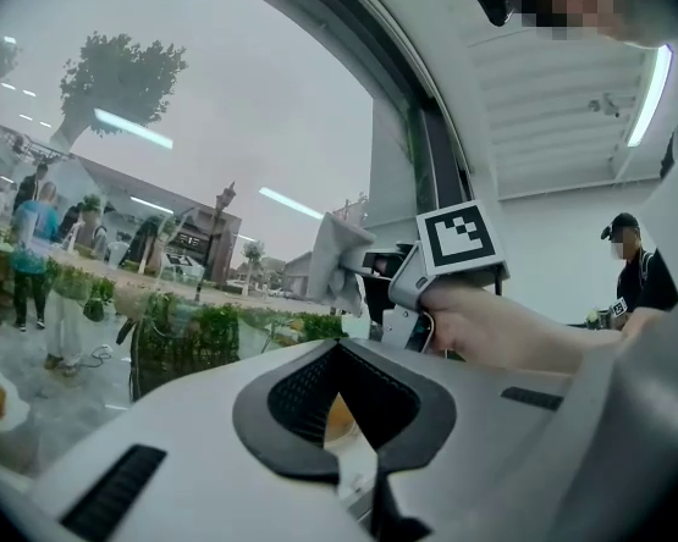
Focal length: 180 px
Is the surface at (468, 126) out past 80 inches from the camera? No
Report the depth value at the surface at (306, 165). 22.0 inches
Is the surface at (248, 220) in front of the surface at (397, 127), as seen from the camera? Yes
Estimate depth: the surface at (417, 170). 35.0 inches
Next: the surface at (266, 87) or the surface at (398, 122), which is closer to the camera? The surface at (266, 87)
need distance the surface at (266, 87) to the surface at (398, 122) 34.8 inches
